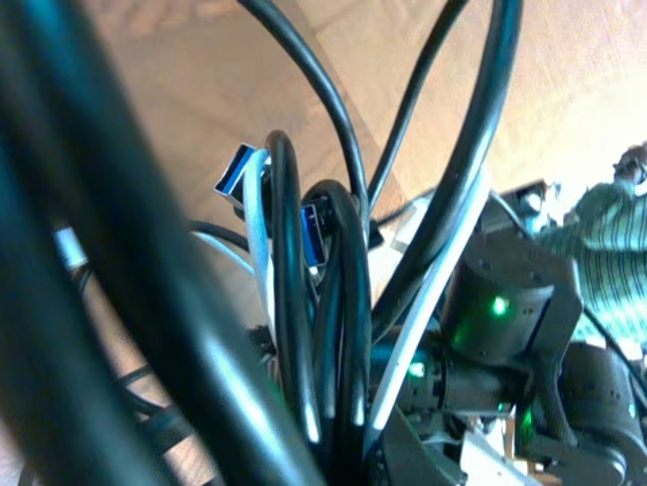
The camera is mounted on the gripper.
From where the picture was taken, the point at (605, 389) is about 251 millimeters away.
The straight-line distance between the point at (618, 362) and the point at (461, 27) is 572 millimeters.
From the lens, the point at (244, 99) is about 549 millimeters away.
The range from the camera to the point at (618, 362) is 270 millimeters.
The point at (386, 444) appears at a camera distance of 65 millimeters.
